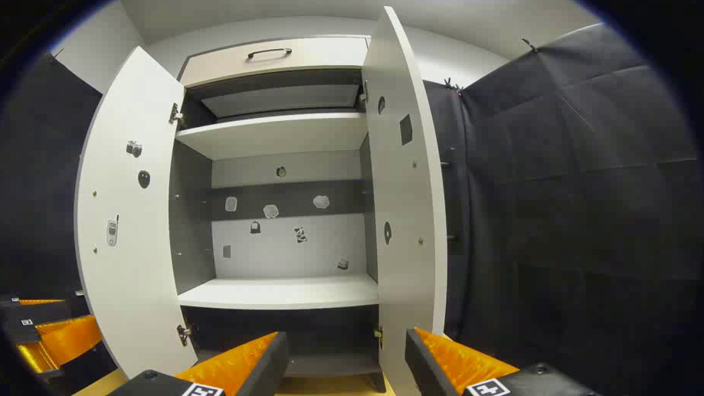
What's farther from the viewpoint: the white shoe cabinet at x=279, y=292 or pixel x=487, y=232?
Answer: It would be pixel x=487, y=232.
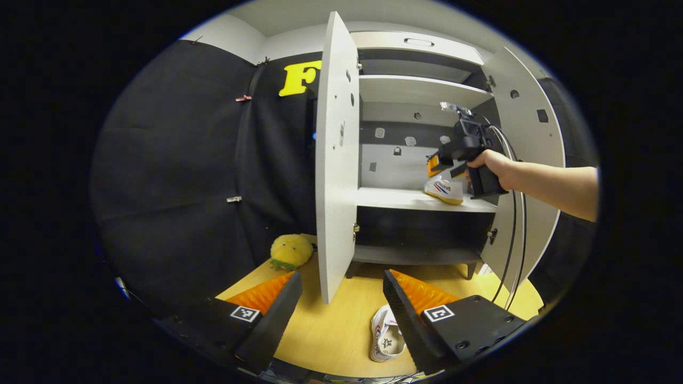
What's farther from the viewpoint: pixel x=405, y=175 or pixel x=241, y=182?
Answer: It would be pixel x=241, y=182.
